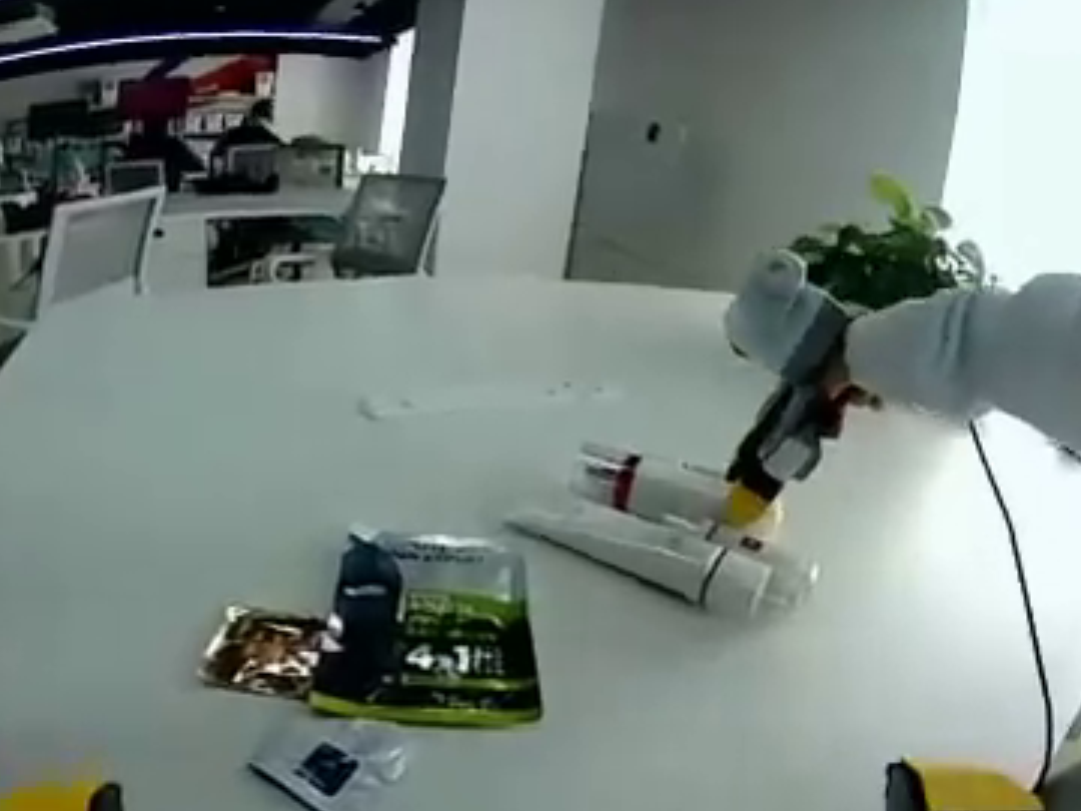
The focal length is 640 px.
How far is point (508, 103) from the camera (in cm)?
256.5
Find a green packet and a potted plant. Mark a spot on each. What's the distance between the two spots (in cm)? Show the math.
Green packet: at (427, 635), depth ≈ 34.5 cm
Potted plant: at (890, 262), depth ≈ 87.7 cm
Gap across the image ≈ 82.8 cm
Depth gap = 87.7 − 34.5 = 53.2 cm
Distance = √(gap across the image² + depth gap²) = √(82.8² + 53.2²) = 98.4 cm
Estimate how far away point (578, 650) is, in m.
0.352
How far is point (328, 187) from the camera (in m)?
3.150
